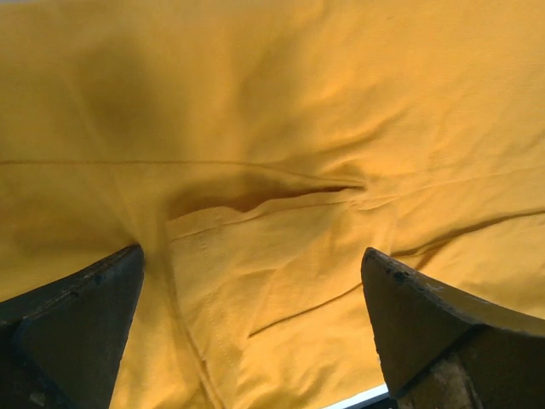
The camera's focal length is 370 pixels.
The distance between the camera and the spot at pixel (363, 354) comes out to 22.3 cm.
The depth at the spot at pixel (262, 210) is 15.8 cm.
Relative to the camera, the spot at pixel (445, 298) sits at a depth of 9.2 cm.
